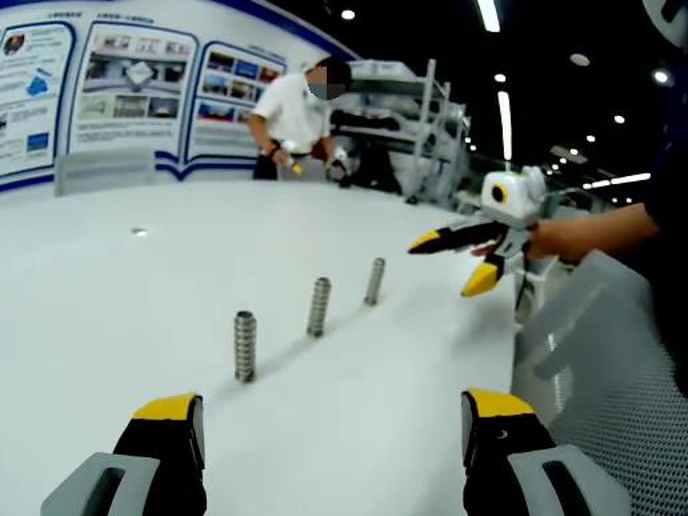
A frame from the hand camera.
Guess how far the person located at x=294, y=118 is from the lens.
134.9 cm
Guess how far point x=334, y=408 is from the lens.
18.8 cm
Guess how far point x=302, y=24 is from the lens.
223.4 cm
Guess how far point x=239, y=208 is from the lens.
70.3 cm
